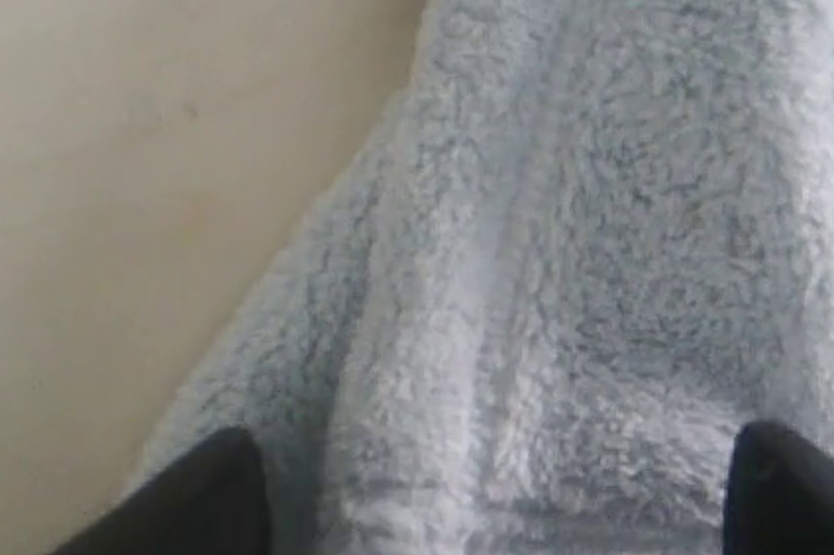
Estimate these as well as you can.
In the gripper frame, what is the left/right and up/down move toward the towel located at [756, 136]?
0.034 m right / 0.044 m up
If the gripper moves 0.07 m in the direction it points, is it still short of the towel located at [756, 136], or not? True or false?
false
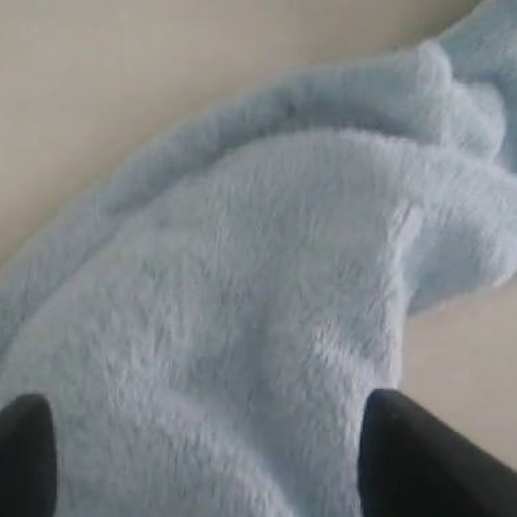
If the gripper moves 0.04 m in the direction it points, is it still short of the light-blue towel located at [203, 316], or not? True or false?
true
